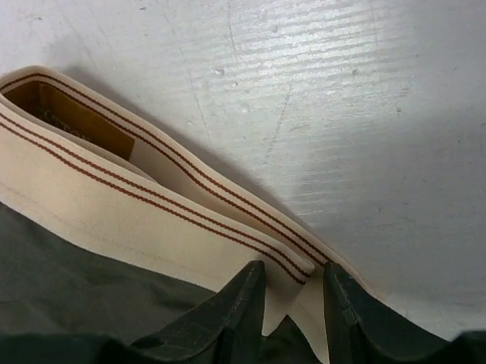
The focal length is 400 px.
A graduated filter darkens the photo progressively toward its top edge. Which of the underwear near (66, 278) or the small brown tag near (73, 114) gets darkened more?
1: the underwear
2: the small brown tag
2: the small brown tag
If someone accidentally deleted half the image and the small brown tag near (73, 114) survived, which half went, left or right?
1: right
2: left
1: right
